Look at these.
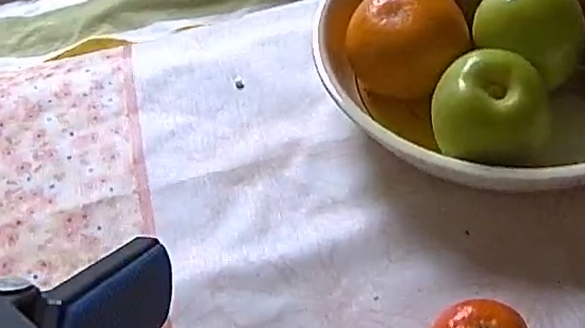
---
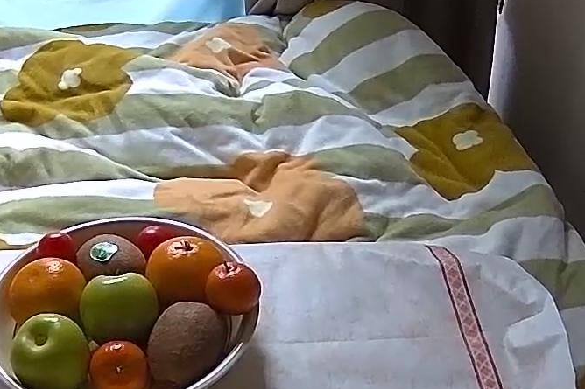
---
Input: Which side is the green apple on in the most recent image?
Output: left
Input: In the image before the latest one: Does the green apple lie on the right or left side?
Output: right
